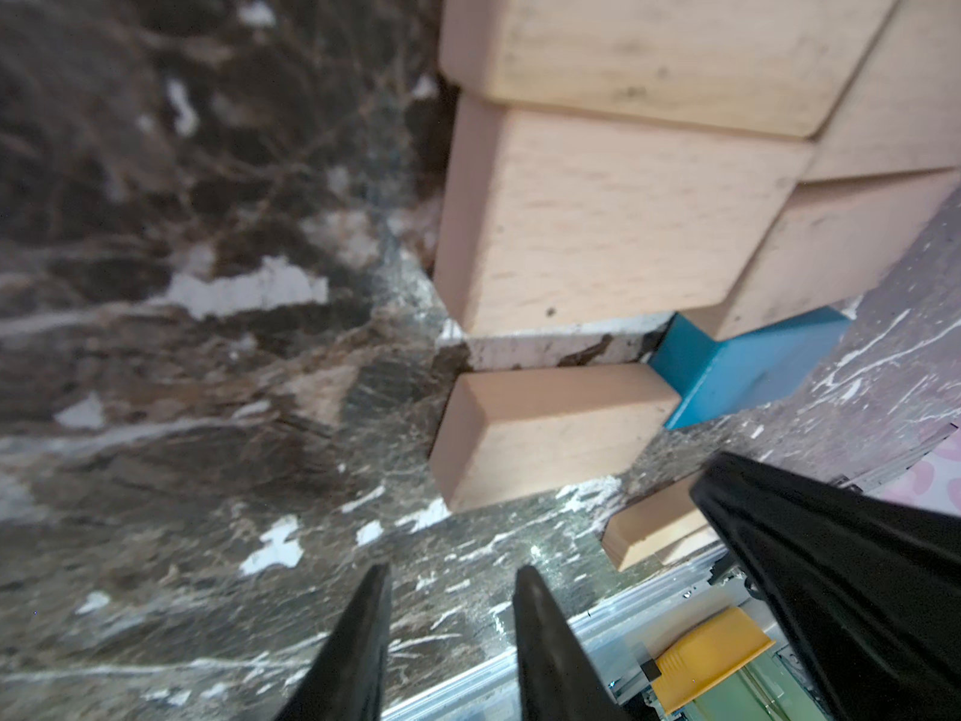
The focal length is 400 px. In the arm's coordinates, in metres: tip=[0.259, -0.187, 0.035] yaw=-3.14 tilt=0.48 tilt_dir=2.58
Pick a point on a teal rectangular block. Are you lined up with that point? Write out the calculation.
Teal rectangular block: pixel (737, 374)
Spot straight below the gripper: (419, 501)
Offset right in the picture: about 0.083 m
Offset up in the picture: about 0.029 m
Picture right, in the arm's axes = (cos(yaw), sin(yaw)) = (cos(-3.14), sin(-3.14)) = (-1.000, -0.002)
Picture up, in the arm's axes = (-sin(yaw), cos(yaw)) = (0.002, -1.000)
Move = offset right * picture right + offset up * picture up = 0.083 * (-1.000, -0.002) + 0.029 * (0.002, -1.000) = (-0.083, -0.029) m
Goal = tip + move = (0.259, -0.187) + (-0.083, -0.029) = (0.176, -0.216) m
Length of the move = sqrt((-0.083)^2 + (-0.029)^2) = 0.088 m
Lined up (within 0.02 m)? 0.088 >= 0.02, so no
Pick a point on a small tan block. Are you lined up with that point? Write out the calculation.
Small tan block: pixel (536, 431)
Spot straight below the gripper: (419, 501)
Offset right in the picture: about 0.023 m
Offset up in the picture: about 0.034 m
Picture right, in the arm's axes = (cos(yaw), sin(yaw)) = (cos(-3.14), sin(-3.14)) = (-1.000, -0.002)
Picture up, in the arm's axes = (-sin(yaw), cos(yaw)) = (0.002, -1.000)
Move = offset right * picture right + offset up * picture up = 0.023 * (-1.000, -0.002) + 0.034 * (0.002, -1.000) = (-0.023, -0.034) m
Goal = tip + move = (0.259, -0.187) + (-0.023, -0.034) = (0.236, -0.221) m
Length of the move = sqrt((-0.023)^2 + (-0.034)^2) = 0.041 m
Lined up (within 0.02 m)? 0.041 >= 0.02, so no
